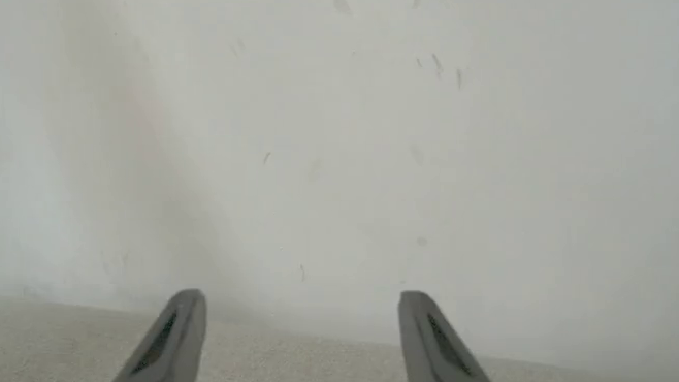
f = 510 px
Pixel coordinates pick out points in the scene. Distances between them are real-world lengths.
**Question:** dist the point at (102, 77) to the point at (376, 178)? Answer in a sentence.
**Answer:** That's roughly 11.7 in.

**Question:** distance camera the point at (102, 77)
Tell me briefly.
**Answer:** Estimated at 20.3 in.

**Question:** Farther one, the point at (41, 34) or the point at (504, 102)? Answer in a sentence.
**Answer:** The point at (41, 34) is the more distant one.

